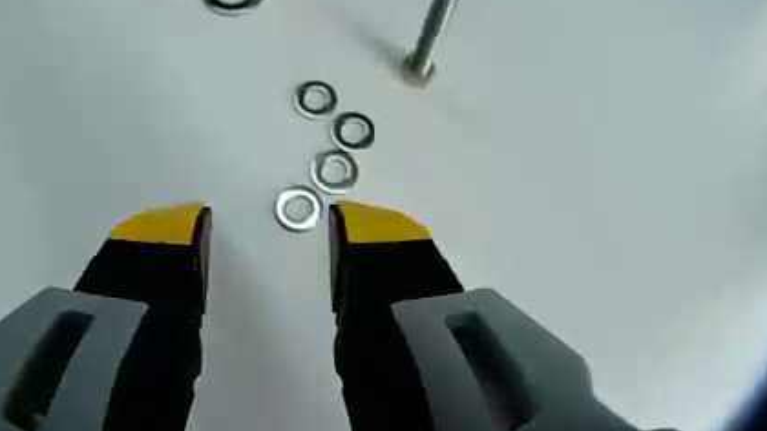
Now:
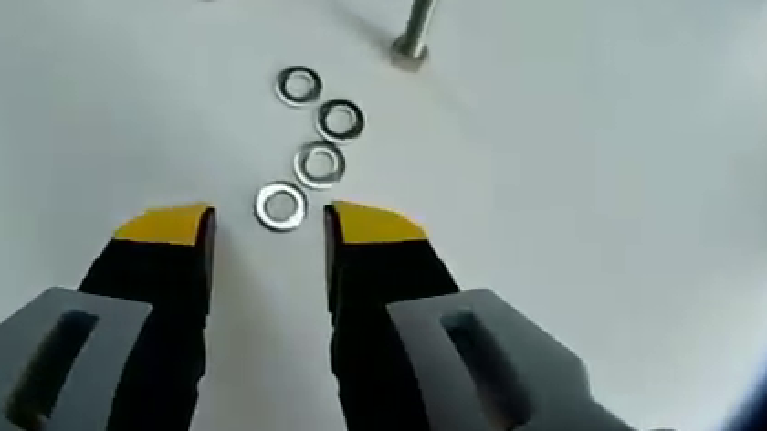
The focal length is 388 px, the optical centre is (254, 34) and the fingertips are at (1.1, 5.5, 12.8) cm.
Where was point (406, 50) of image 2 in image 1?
[415, 67]
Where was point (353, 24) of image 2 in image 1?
[367, 42]
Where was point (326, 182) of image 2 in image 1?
[340, 187]
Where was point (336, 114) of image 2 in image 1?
[350, 125]
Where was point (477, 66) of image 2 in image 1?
[481, 82]
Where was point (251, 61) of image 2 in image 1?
[270, 75]
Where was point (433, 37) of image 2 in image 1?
[441, 55]
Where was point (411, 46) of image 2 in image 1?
[420, 64]
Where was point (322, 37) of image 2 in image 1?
[338, 54]
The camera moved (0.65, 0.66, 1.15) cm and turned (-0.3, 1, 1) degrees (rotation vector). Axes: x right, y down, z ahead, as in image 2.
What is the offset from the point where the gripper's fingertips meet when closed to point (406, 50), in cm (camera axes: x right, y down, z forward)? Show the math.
In image 1: (415, 67)
Lens distortion: too large to triangulate
Estimated depth: about 15.6 cm
Right of the camera: about 6.4 cm
Down from the camera: about 0.7 cm
From the fingertips = (right, down, depth) - fingertips = (6.4, 0.7, 15.6) - (1.1, 5.5, 12.8) = (5.3, -4.8, 2.8) cm
Between the fingers? no
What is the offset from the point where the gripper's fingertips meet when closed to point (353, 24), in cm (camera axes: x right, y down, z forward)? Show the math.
In image 1: (367, 42)
Lens distortion: too large to triangulate
Estimated depth: about 17.8 cm
Right of the camera = (x - centre x) * depth / focal length = (353 - 254) * 17.8 / 388 = 4.5 cm
Down from the camera = (y - centre y) * depth / focal length = (24 - 34) * 17.8 / 388 = -0.5 cm
From the fingertips = (right, down, depth) - fingertips = (4.5, -0.5, 17.8) - (1.1, 5.5, 12.8) = (3.4, -6.0, 5.0) cm
Between the fingers? no
